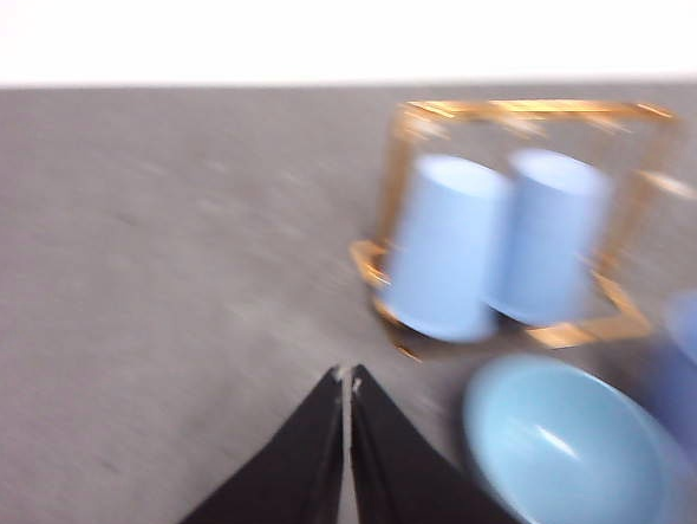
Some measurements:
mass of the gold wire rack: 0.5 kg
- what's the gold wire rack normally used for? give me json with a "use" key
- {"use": "holding or storing cups"}
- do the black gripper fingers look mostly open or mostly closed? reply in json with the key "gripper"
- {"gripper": "mostly closed"}
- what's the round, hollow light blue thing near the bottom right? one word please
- bowl
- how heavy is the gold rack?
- the gold rack has a mass of 0.5 kg.
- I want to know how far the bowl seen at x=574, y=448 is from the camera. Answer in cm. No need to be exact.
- Approximately 37 centimeters.
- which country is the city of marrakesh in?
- marrakesh is in morocco.
